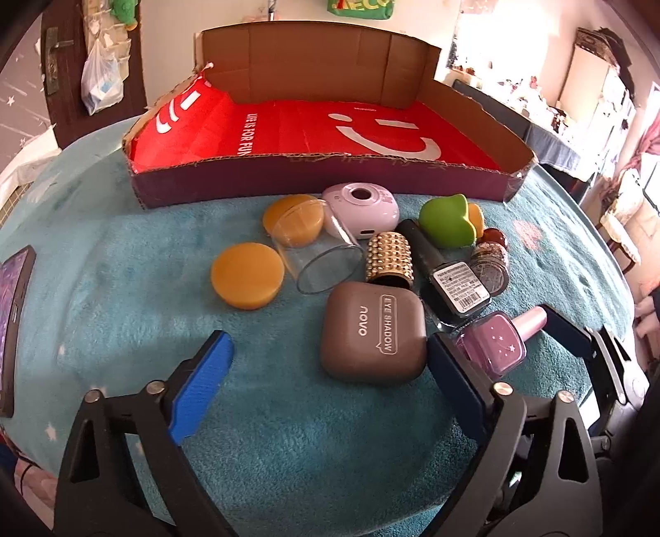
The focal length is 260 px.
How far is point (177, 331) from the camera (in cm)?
11.2
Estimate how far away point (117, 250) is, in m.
0.14
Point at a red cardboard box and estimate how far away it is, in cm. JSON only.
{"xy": [285, 146], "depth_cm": 23.1}
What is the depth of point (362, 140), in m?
0.26
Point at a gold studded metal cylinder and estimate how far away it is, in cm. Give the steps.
Pixel: (388, 252)
Opposite edges: (367, 257), (411, 260)
Size in pixels = √((411 − 367)² + (260 − 257)²) = 44 px
Actual size ≈ 2.4 cm
Distance = focal length × actual size ÷ size in pixels = 260 × 2.4 ÷ 44 = 14.2 cm
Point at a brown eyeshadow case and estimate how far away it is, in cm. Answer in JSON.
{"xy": [374, 329], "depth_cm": 10.8}
